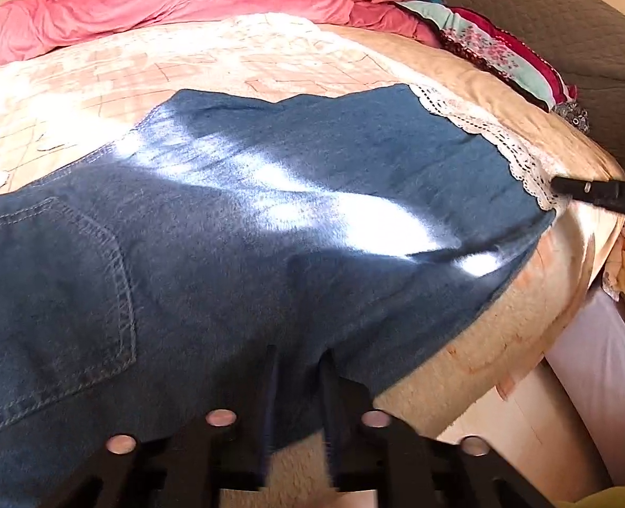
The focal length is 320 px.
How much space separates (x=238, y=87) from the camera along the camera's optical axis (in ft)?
0.955

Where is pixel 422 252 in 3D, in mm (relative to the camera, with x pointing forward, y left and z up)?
(163, -58, 1)

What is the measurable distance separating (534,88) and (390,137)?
838 mm

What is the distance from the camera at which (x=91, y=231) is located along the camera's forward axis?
12.7 centimetres

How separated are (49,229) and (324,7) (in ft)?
3.018

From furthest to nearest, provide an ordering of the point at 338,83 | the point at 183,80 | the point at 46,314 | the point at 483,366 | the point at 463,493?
1. the point at 338,83
2. the point at 183,80
3. the point at 483,366
4. the point at 46,314
5. the point at 463,493

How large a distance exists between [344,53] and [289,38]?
11.3cm

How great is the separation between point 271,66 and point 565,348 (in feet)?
2.747

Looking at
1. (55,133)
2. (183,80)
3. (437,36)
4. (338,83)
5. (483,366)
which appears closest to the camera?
(483,366)

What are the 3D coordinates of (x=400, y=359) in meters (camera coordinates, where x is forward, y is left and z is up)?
(0.134, -0.039, -0.046)

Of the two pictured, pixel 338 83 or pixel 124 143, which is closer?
pixel 124 143

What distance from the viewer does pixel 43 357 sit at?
0.089 metres

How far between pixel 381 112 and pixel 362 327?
19.4 centimetres

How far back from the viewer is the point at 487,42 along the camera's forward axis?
76.3 centimetres

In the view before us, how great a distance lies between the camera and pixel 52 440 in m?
0.075

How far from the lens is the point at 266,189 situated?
0.169m

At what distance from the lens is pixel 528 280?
0.633 ft

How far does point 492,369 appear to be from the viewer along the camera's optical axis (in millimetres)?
162

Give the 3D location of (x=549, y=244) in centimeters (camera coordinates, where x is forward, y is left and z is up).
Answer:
(22.7, -20.7, 1.2)

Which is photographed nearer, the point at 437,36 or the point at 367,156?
the point at 367,156

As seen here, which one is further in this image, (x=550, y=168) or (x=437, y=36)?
(x=437, y=36)

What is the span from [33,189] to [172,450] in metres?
0.176

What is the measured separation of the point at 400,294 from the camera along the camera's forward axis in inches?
5.63
